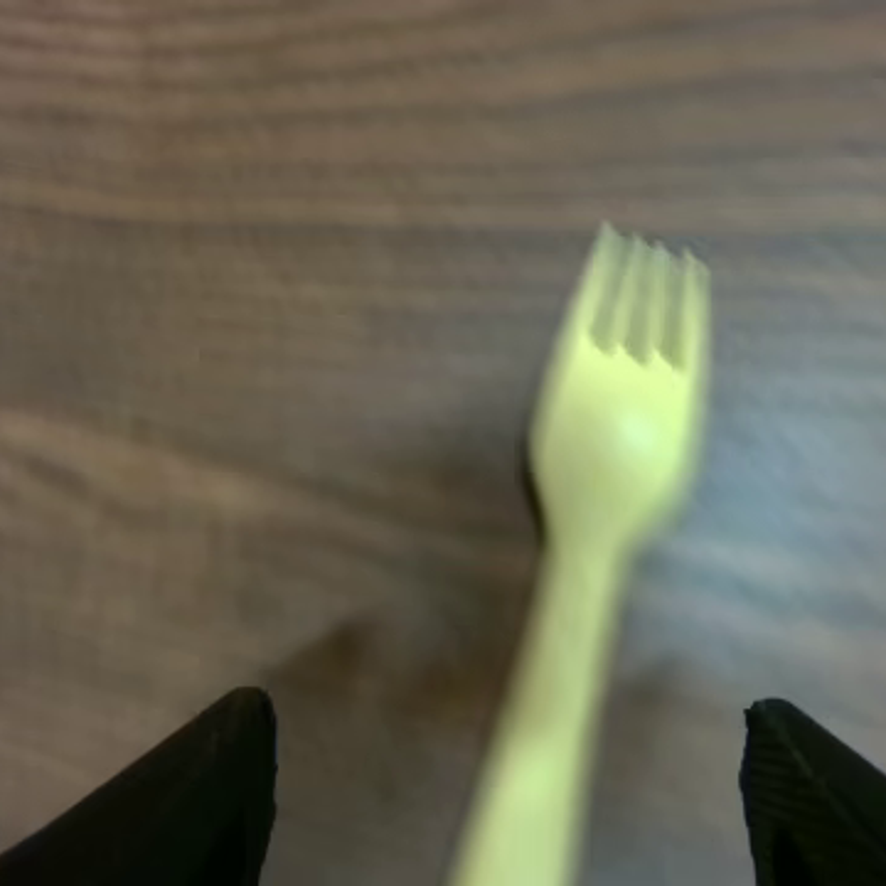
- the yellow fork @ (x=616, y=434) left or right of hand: right
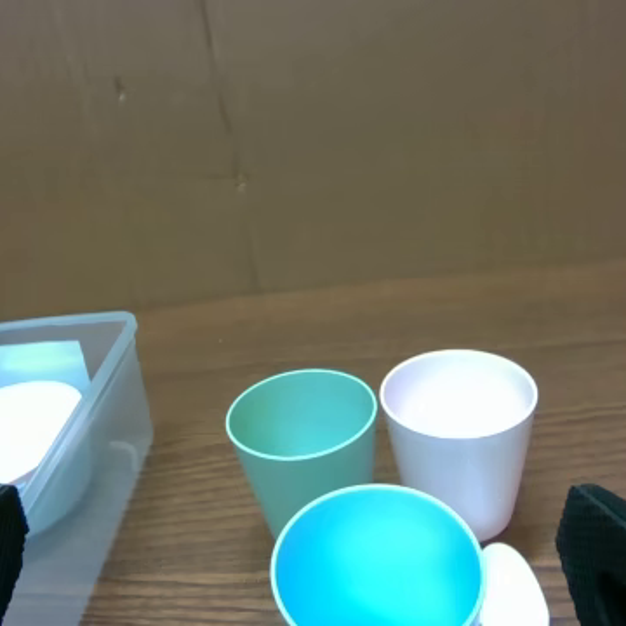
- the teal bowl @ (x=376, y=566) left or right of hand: right
